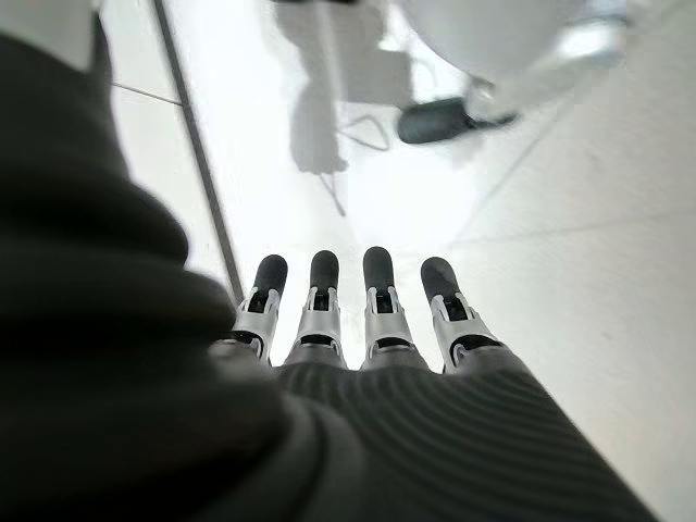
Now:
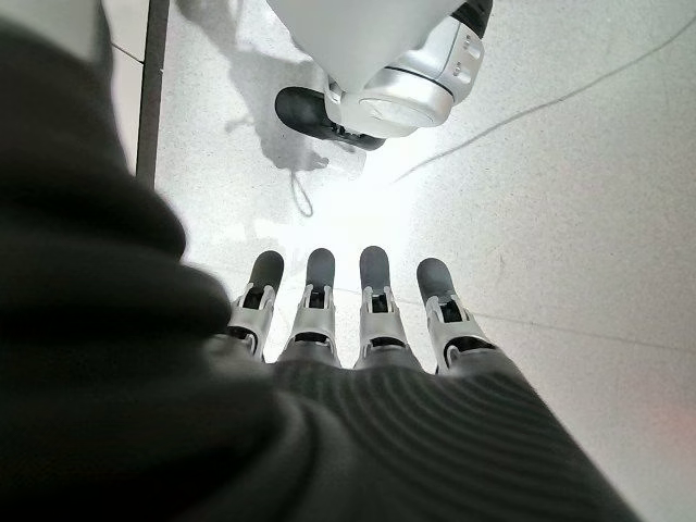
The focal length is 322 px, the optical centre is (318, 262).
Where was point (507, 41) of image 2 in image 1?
out of view
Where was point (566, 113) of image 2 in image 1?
out of view
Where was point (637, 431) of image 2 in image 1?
out of view
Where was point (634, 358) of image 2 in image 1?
out of view
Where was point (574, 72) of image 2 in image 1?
out of view
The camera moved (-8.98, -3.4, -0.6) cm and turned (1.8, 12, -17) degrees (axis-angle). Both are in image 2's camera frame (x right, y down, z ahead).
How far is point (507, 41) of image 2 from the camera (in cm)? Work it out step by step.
Same point in image 1: out of view, so can't triangulate
Depth by eye ~ 48.7 cm
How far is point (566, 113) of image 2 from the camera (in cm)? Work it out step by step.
Same point in image 1: out of view, so can't triangulate
Depth by eye ~ 50.5 cm
